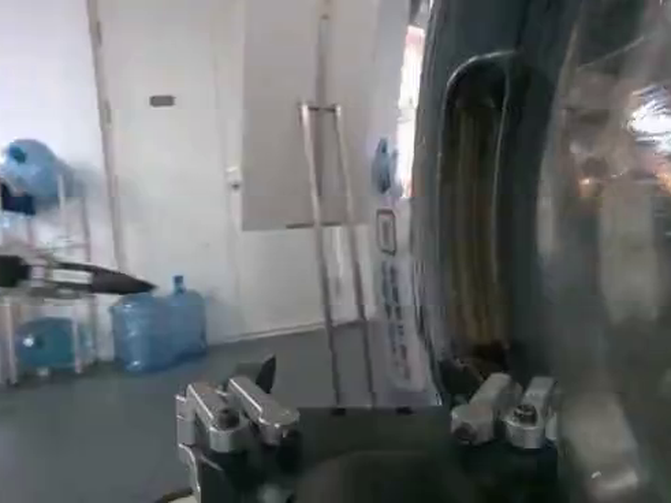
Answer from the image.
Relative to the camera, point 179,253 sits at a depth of 11.3 ft.
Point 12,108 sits 10.4 ft from the camera.
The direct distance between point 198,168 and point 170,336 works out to 4.3 ft.
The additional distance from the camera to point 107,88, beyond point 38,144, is 1.9 ft.
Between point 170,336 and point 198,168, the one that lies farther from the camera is point 198,168.
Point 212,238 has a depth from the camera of 11.6 ft.
